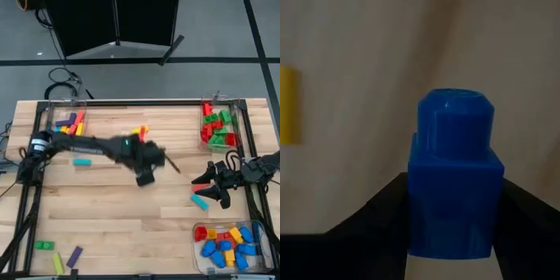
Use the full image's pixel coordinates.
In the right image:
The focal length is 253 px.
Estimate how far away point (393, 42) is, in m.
0.228
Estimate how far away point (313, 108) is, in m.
0.248
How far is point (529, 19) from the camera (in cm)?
20.2
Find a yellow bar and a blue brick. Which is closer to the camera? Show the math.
Yellow bar: at (282, 104), depth: about 24.1 cm
Blue brick: at (455, 183), depth: about 8.2 cm
Comparison: 8.2 < 24.1
Closer to the camera: blue brick
